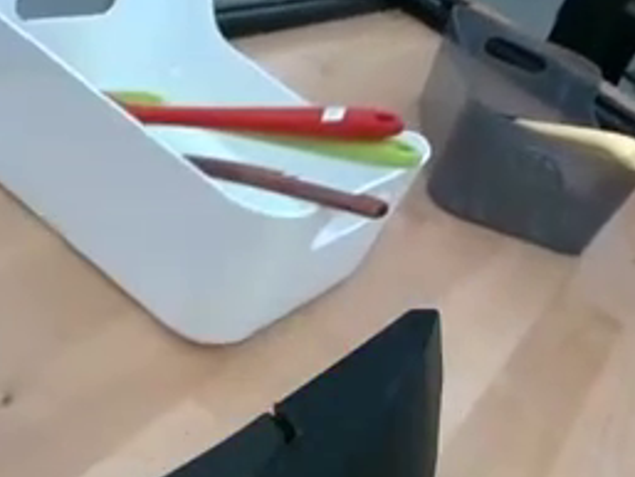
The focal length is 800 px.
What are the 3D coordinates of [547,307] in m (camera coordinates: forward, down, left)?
(0.469, 0.042, -0.137)

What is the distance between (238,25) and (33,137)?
0.267 metres

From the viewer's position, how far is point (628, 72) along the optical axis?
104.0 cm

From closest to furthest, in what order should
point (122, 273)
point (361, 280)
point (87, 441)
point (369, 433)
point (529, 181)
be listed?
point (369, 433), point (87, 441), point (122, 273), point (361, 280), point (529, 181)

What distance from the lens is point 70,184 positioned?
1.189ft

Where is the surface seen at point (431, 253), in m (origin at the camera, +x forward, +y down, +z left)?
(0.474, 0.009, -0.068)

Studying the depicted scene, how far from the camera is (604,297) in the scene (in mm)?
498

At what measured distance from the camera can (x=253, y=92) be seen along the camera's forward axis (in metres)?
0.455

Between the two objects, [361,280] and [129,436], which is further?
[361,280]

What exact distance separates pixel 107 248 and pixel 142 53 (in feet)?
0.492

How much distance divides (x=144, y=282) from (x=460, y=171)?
22.3 cm

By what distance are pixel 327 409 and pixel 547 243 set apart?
1.539 feet

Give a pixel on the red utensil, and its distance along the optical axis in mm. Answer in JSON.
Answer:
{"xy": [268, 119], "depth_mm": 384}

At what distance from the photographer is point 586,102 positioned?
626 mm

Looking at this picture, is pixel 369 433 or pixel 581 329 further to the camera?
pixel 581 329

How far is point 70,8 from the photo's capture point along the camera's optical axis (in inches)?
16.98

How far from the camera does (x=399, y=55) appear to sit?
0.702m

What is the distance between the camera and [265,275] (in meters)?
0.332
